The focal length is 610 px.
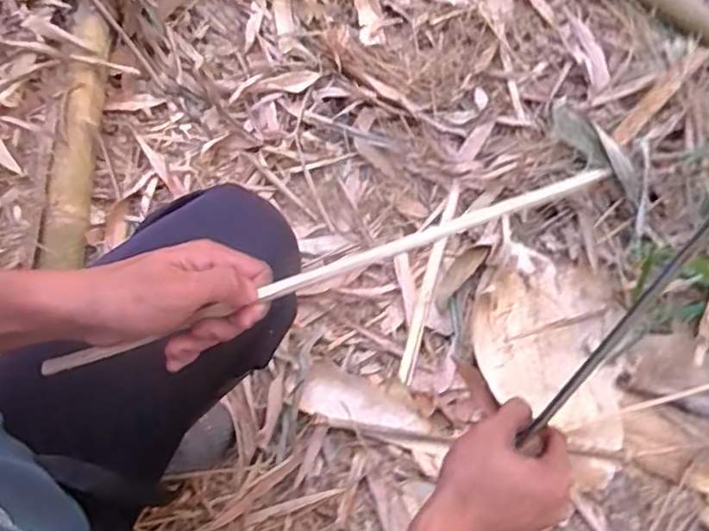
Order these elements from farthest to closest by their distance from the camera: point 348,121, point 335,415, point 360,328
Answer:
point 348,121, point 360,328, point 335,415

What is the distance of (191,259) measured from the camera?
381 mm

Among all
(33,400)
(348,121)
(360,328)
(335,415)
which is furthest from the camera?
(348,121)

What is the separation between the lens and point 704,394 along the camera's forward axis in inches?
37.88

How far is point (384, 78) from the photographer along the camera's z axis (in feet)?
3.713

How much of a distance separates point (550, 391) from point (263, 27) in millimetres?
837

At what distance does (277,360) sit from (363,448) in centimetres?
17.5

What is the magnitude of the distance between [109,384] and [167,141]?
0.608 metres

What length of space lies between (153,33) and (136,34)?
29mm

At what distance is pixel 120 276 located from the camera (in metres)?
0.367

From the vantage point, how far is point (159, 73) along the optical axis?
1.062m

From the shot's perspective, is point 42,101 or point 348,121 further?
point 348,121

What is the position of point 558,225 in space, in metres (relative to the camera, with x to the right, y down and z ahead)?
(0.354, -0.070, 1.054)

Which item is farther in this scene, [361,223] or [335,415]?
[361,223]

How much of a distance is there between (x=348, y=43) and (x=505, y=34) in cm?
31.5

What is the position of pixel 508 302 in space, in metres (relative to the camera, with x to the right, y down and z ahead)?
(0.246, 0.060, 0.971)

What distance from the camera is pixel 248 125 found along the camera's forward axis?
3.560 ft

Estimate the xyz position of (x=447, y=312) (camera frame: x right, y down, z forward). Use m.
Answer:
(0.148, 0.075, 0.972)

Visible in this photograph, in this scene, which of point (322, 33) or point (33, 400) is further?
point (322, 33)

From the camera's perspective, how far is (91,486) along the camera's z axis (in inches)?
20.99

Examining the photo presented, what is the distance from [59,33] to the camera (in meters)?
0.930

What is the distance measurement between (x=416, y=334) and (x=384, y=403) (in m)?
0.127

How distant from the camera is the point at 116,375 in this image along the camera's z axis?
20.45 inches
